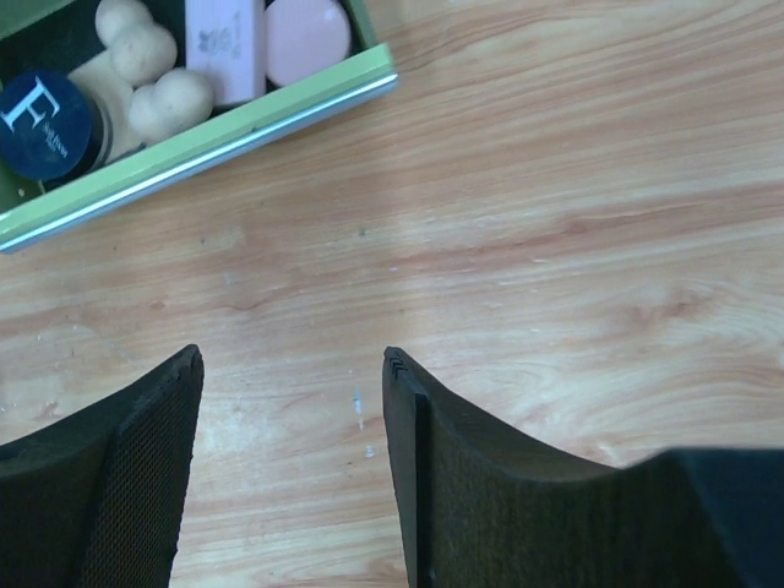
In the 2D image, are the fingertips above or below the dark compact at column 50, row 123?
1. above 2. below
2
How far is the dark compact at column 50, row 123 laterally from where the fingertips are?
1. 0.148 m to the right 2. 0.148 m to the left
2
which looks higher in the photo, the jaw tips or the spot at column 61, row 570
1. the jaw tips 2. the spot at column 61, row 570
1
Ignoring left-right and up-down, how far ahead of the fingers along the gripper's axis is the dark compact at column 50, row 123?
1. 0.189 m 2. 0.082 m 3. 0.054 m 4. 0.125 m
1
